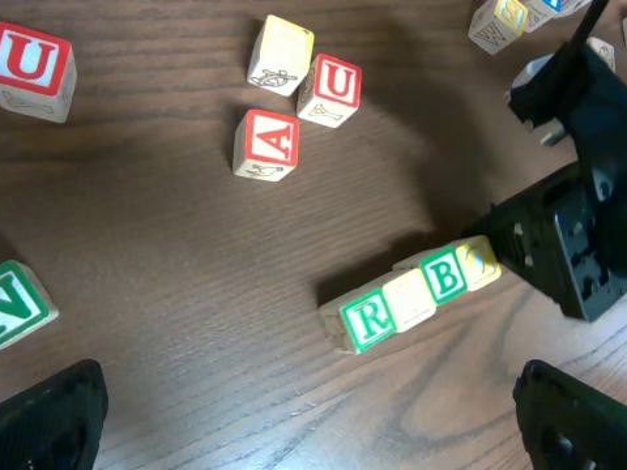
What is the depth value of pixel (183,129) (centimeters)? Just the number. 25
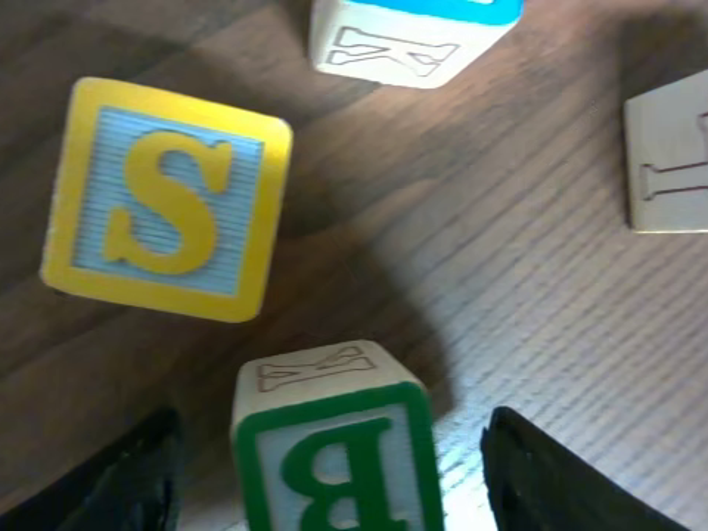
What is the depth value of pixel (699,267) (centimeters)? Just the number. 12
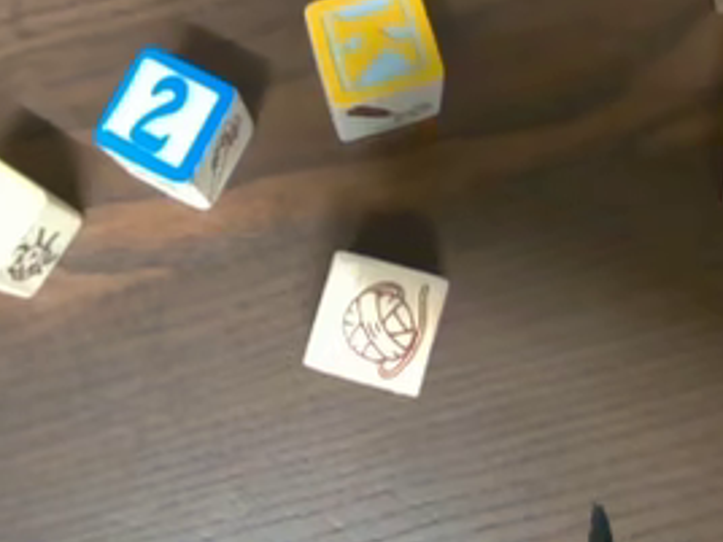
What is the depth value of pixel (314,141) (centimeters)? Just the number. 26
